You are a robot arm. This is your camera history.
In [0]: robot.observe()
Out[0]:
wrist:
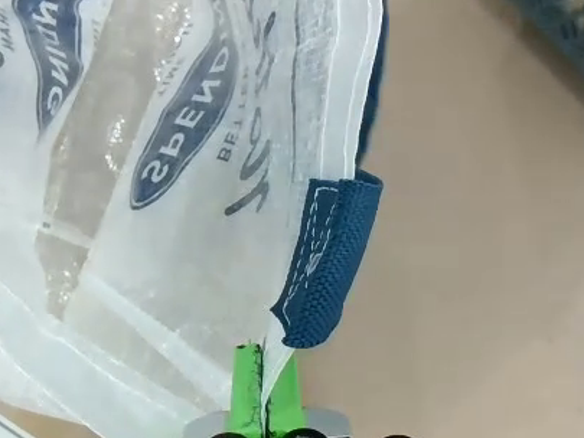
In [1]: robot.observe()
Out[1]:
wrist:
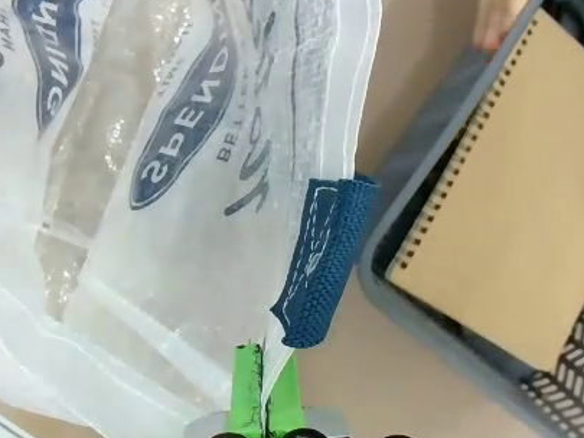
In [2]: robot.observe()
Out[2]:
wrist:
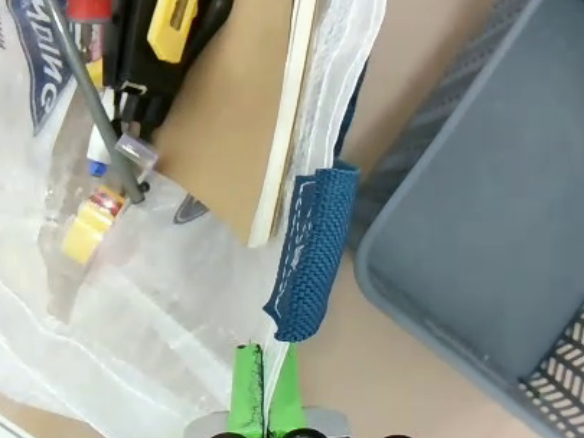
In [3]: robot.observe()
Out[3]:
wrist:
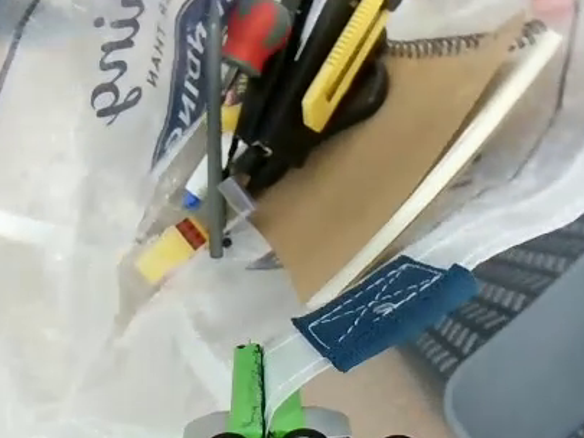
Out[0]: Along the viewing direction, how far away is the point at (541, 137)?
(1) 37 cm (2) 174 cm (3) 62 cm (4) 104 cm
1

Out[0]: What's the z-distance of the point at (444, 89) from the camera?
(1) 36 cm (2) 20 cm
1

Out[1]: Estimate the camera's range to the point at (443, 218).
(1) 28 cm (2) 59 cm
1

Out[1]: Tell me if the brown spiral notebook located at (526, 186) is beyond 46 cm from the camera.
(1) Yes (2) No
2

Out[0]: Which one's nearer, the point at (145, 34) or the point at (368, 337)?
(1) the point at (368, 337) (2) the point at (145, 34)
2

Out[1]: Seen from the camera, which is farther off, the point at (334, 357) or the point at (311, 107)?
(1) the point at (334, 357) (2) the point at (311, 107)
1

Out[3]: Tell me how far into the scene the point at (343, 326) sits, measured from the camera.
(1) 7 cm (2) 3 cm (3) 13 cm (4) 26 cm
3

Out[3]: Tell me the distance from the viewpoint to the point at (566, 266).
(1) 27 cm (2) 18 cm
1

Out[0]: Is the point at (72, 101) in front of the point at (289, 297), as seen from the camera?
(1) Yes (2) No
2

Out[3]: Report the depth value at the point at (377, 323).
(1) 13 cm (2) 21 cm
1

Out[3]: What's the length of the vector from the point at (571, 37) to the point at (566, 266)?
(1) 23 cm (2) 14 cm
2

